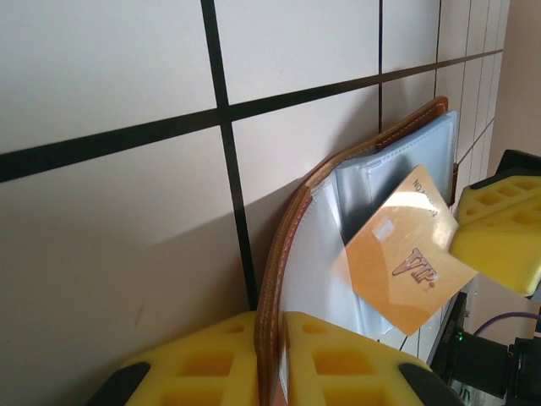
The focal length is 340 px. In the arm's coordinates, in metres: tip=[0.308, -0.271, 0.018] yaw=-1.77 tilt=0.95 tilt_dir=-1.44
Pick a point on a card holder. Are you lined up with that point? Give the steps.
Card holder: at (288, 238)
Where the gripper would land if lowered vertically: (248, 316)
Offset right in the picture ~ 0.010 m
Offset up in the picture ~ 0.022 m
Picture right, in the arm's axes = (cos(yaw), sin(yaw)) = (cos(-1.77), sin(-1.77)) = (-0.198, -0.980)
Picture up, in the arm's axes = (-sin(yaw), cos(yaw)) = (0.980, -0.198)
Move = offset right * picture right + offset up * picture up = 0.010 * (-0.198, -0.980) + 0.022 * (0.980, -0.198) = (0.020, -0.014) m
Target = tip + move = (0.308, -0.271) + (0.020, -0.014) = (0.328, -0.285) m
Distance to move = sqrt(0.020**2 + (-0.014)**2) = 0.024 m
Lined up (within 0.02 m)? 0.024 >= 0.02, so no
